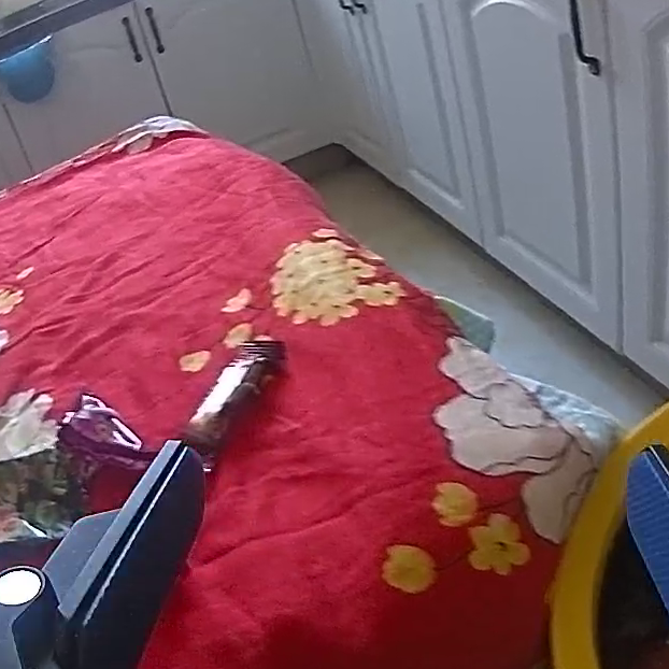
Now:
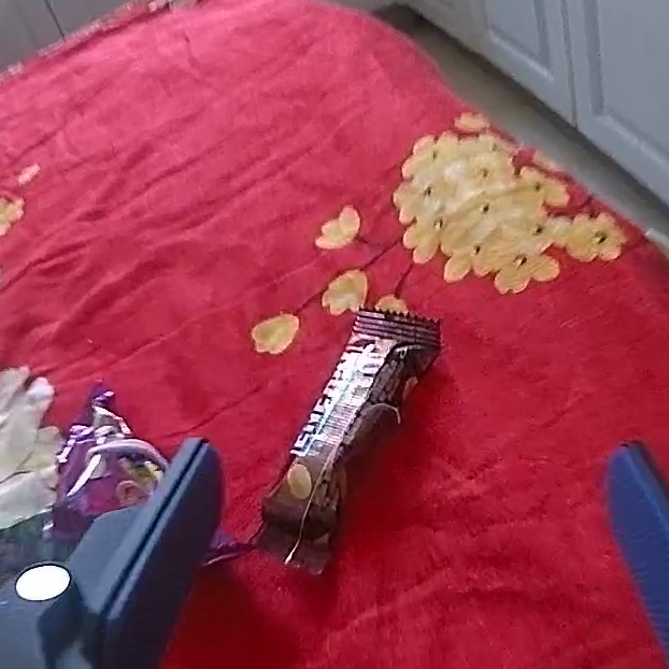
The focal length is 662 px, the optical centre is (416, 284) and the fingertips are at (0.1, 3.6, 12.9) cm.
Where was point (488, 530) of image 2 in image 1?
[300, 444]
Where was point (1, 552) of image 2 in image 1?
[20, 469]
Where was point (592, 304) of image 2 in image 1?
[372, 328]
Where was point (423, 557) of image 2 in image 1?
[265, 463]
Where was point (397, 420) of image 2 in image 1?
[257, 394]
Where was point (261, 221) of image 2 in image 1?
[190, 299]
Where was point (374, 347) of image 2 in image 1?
[246, 359]
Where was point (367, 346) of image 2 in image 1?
[242, 359]
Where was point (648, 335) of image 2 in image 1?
[403, 342]
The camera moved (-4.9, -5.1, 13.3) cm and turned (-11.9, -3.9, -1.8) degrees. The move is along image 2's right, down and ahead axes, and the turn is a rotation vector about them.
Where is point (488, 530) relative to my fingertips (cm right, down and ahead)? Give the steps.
Same point in image 1: (300, 444)
Lens distortion: large, but it has little effect on this depth
With the camera's turn undone = (300, 444) rotated by (11.9, 3.9, 1.8) degrees = (346, 300)
Parallax in y = 300 - 530 = -230 px
Pixels from centre = 300 - 284 = 16 px
Depth = (focal length × move down - pixels from centre × move ahead) / parallax = (662 × (-5.1) - 16 × 13.3) / (-230) = (-3376.2 - 212.8) / (-230) = -3589 / (-230) = 15.6 cm
Right of the camera ≈ 1.8 cm
Down from the camera ≈ 6.1 cm
From the fingertips = (right, down, depth) - fingertips = (1.8, 6.1, 15.6) - (0.1, 3.6, 12.9) = (1.7, 2.5, 2.7) cm
Between the fingers? no
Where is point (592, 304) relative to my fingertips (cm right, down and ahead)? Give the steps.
Same point in image 1: (372, 328)
Lens distortion: small
With the camera's turn undone = (372, 328) rotated by (11.9, 3.9, 1.8) degrees = (418, 189)
Parallax in x = 418 - 592 = -174 px
Pixels from centre = 418 - 416 = 2 px
Depth = (focal length × move right - pixels from centre × move ahead) / parallax = (662 × (-4.9) - 2 × 13.3) / (-174) = (-3243.8 - 26.6) / (-174) = -3270.4 / (-174) = 18.8 cm
Right of the camera = (x - centre x) × depth / focal length = (592 - 416) × 18.8 / 662 = 5.0 cm
Down from the camera = (y - centre y) × depth / focal length = (304 - 284) × 18.8 / 662 = 0.6 cm
From the fingertips = (right, down, depth) - fingertips = (5.0, 0.6, 18.8) - (0.1, 3.6, 12.9) = (4.9, -3.0, 5.9) cm
Between the fingers? no
